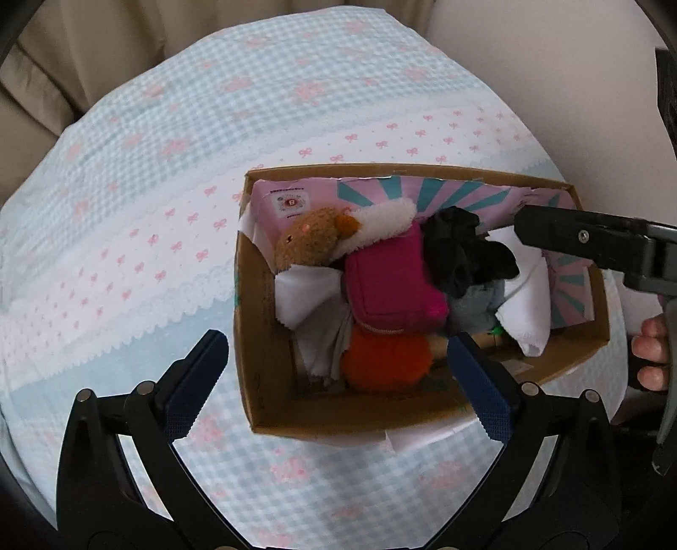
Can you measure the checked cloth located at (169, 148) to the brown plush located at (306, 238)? Approximately 28.1 centimeters.
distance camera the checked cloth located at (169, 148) I'd estimate 28.8 centimeters.
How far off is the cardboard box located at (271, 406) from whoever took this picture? The depth is 14.7 centimeters.
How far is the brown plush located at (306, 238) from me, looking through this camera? The brown plush located at (306, 238) sits about 18.2 centimeters away.
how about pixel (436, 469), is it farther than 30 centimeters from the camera No.
